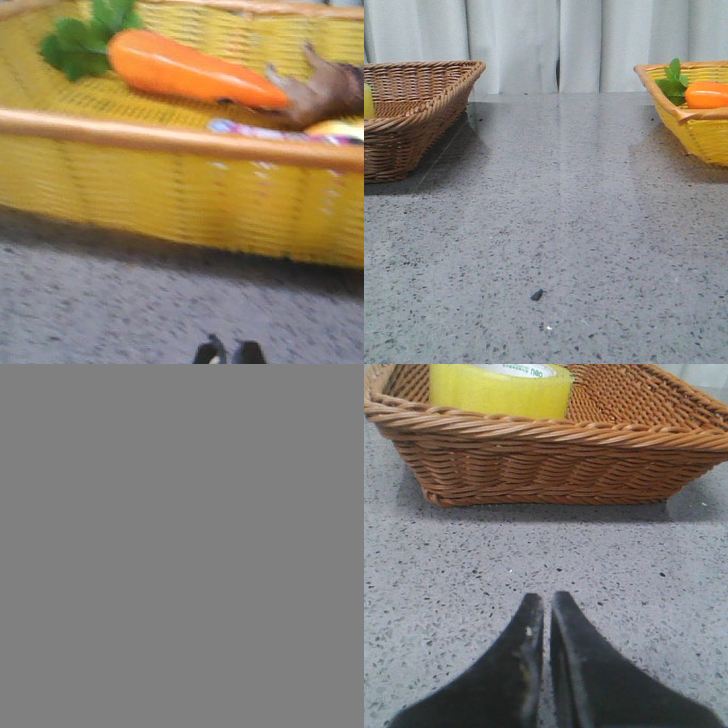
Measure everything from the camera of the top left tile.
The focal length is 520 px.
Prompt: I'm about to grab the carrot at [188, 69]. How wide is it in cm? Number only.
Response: 3.2

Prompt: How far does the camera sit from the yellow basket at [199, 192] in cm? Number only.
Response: 19.8

